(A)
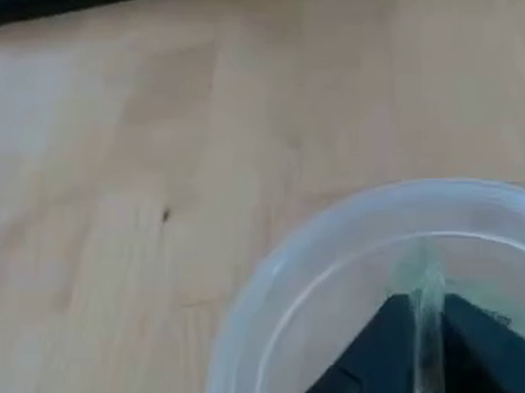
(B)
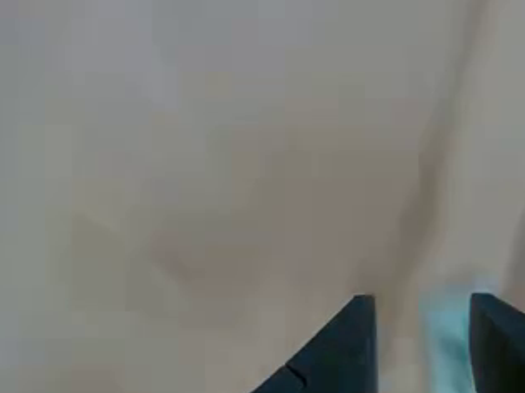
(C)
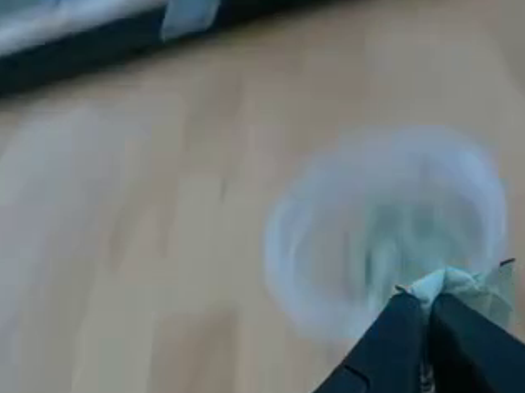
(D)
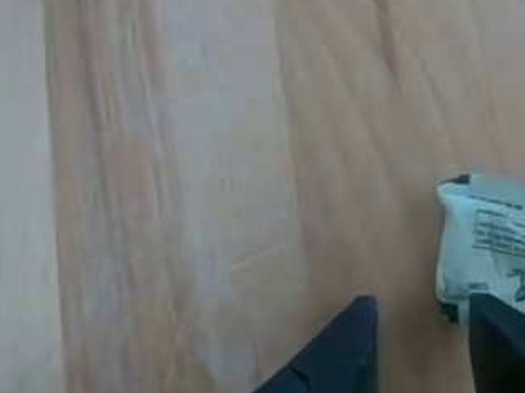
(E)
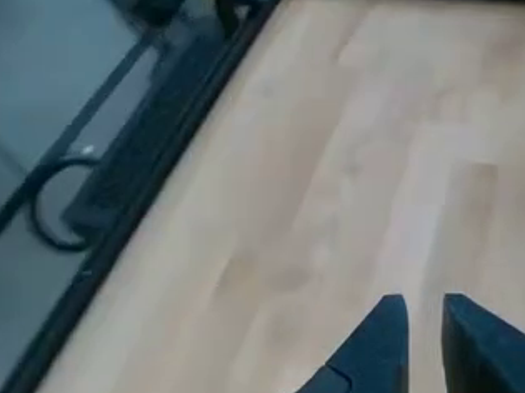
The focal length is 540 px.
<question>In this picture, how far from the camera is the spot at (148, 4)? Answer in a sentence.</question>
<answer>The spot at (148, 4) is at a depth of 167.8cm.</answer>
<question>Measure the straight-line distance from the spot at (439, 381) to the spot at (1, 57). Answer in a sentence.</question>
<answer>A straight line from the spot at (439, 381) to the spot at (1, 57) would be 230.3cm long.</answer>
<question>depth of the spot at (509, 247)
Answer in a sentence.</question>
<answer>The spot at (509, 247) appears at a camera distance of 46.3cm.</answer>
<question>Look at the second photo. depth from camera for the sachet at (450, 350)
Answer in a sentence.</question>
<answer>The sachet at (450, 350) sits 20.5cm from the camera.</answer>
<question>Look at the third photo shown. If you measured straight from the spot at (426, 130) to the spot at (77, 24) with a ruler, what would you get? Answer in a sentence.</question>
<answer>The straight-line distance between the spot at (426, 130) and the spot at (77, 24) is 40.7cm.</answer>
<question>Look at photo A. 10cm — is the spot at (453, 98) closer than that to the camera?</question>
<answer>Nope.</answer>
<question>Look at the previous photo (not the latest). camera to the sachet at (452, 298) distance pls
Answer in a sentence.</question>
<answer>Measured from the camera, the sachet at (452, 298) is 10.0cm away.</answer>
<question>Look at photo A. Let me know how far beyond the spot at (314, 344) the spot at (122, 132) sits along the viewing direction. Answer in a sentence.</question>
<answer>Compared with the spot at (314, 344), the spot at (122, 132) is farther from the lens by 14.4cm.</answer>
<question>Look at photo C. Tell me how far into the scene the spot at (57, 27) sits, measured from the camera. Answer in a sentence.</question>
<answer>Seen from the camera, the spot at (57, 27) lies at a depth of 60.7cm.</answer>
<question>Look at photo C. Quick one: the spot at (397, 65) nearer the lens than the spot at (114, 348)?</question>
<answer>Nope.</answer>
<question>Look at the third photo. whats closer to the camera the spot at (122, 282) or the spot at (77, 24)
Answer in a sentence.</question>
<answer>Weighing the spot at (122, 282) against the spot at (77, 24) for camera distance, the nearer is the spot at (122, 282).</answer>
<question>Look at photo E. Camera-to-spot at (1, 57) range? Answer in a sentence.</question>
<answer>The distance from the camera to the spot at (1, 57) is 230.4cm.</answer>
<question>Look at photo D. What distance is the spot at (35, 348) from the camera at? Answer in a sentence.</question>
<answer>Measured from the camera, the spot at (35, 348) is 10.6cm away.</answer>
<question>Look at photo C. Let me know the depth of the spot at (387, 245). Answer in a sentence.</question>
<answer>The distance from the camera to the spot at (387, 245) is 25.9cm.</answer>
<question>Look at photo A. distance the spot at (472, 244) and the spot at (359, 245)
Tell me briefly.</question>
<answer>Straight-line distance, the spot at (472, 244) to the spot at (359, 245): 3.1cm.</answer>
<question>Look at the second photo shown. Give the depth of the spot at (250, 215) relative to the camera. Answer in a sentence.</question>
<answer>The distance from the camera to the spot at (250, 215) is 20.5cm.</answer>
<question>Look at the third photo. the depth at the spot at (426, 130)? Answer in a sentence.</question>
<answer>The distance between the camera and the spot at (426, 130) comes out to 33.5cm.</answer>
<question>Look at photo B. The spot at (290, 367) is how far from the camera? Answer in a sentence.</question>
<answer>The camera is separated from the spot at (290, 367) by 7.4cm.</answer>
